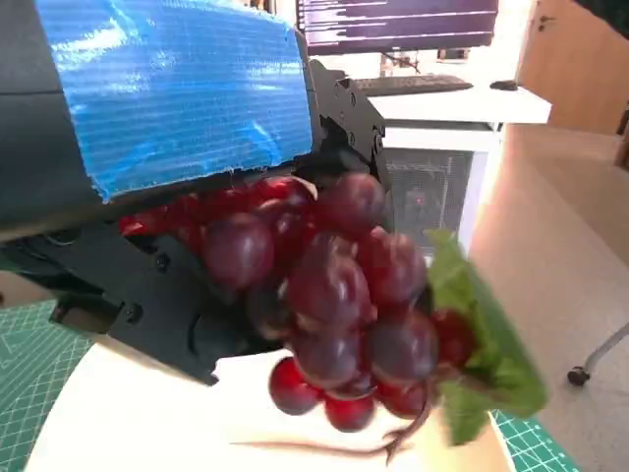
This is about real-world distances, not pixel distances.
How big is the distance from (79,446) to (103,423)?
0.057 ft

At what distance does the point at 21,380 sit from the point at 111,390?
5.28 inches

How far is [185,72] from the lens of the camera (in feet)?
0.207

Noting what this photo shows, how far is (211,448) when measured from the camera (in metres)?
0.245

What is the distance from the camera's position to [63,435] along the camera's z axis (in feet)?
0.657

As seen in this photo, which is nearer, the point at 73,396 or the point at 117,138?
the point at 117,138

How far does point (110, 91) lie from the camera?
0.055m

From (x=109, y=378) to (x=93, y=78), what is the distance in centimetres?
22.6

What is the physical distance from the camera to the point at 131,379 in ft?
0.785

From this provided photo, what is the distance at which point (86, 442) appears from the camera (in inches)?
8.33

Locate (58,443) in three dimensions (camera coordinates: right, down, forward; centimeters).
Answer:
(-13.1, 10.5, 19.6)

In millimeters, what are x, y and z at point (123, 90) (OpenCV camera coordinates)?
(-28, -22, 57)

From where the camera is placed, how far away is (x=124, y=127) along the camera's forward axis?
0.058 metres

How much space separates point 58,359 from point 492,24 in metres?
1.390

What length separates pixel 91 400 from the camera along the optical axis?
8.65 inches

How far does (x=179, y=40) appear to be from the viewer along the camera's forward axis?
62 millimetres

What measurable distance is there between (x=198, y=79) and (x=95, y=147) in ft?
0.068

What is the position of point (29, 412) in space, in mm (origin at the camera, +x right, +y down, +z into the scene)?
(-205, 126, 276)

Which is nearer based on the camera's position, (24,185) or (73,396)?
(24,185)

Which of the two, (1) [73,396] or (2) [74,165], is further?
(1) [73,396]

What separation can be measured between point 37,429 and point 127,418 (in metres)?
0.085
